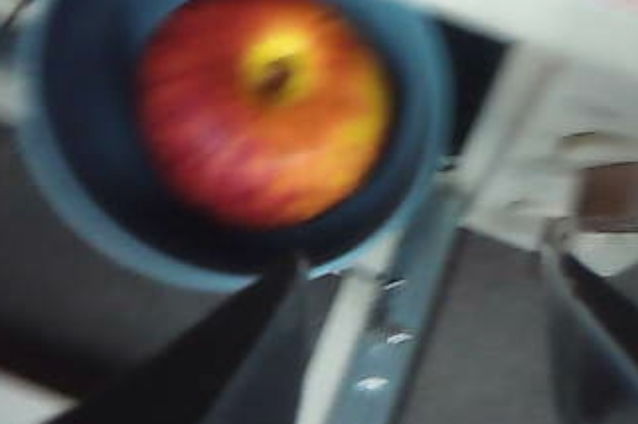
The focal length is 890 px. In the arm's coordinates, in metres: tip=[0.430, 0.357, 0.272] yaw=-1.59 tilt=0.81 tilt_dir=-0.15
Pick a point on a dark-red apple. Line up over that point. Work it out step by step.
Dark-red apple: at (263, 103)
Where the gripper would land: (351, 409)
Gap right in the image ≈ -0.033 m
Gap up in the image ≈ 0.068 m
Image right, in the arm's axes = (cos(yaw), sin(yaw)) = (cos(-1.59), sin(-1.59)) = (-0.019, -1.000)
Image up, in the arm's axes = (-sin(yaw), cos(yaw)) = (1.000, -0.019)
Move = gap right * image right + gap up * image up = -0.033 * (-0.019, -1.000) + 0.068 * (1.000, -0.019) = (0.069, 0.032) m
Goal = tip + move = (0.430, 0.357) + (0.069, 0.032) = (0.499, 0.389) m
Length of the move = sqrt(0.069^2 + 0.032^2) = 0.076 m
Already lined up (within 0.02 m)? 0.076 >= 0.02, so no
